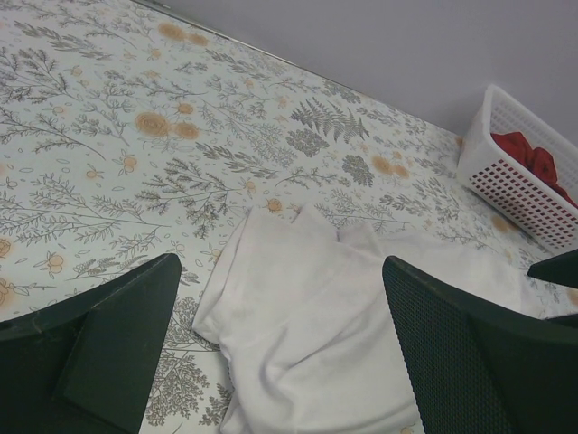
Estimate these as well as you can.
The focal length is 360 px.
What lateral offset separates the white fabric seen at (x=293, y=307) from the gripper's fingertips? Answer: right 1.4 cm
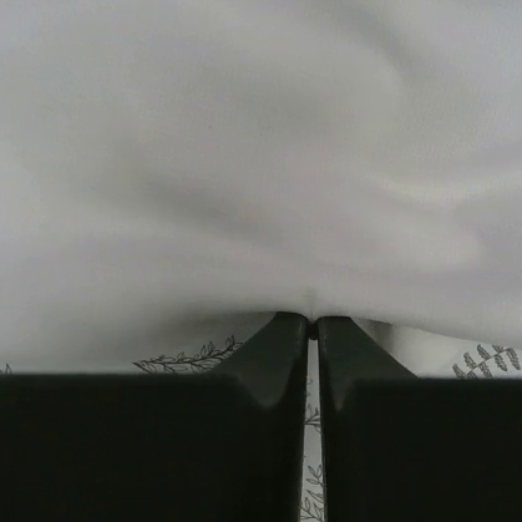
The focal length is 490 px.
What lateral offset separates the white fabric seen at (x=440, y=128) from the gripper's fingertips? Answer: right 3.5 cm
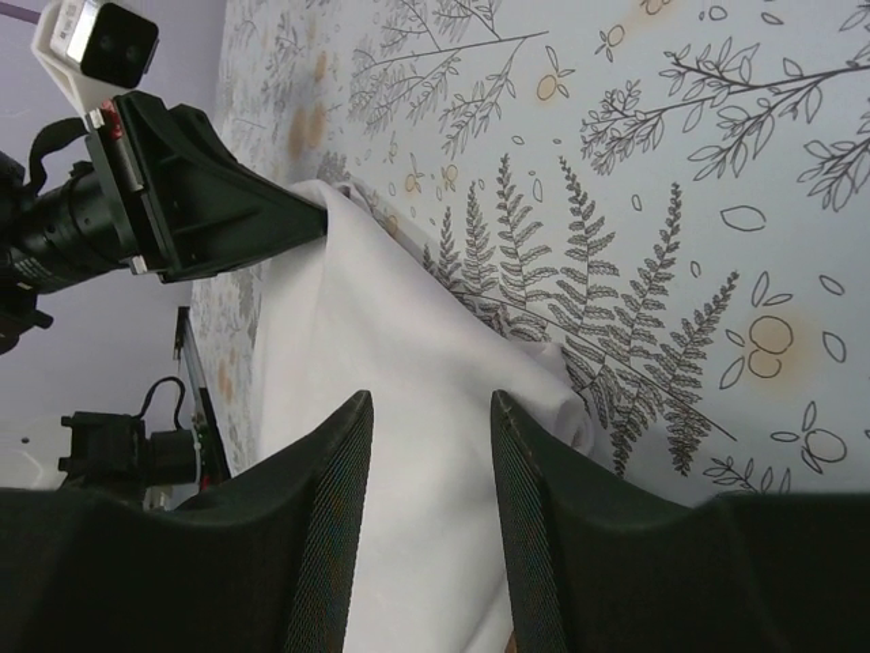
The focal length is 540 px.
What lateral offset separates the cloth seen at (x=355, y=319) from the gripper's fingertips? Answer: left 3.3 cm
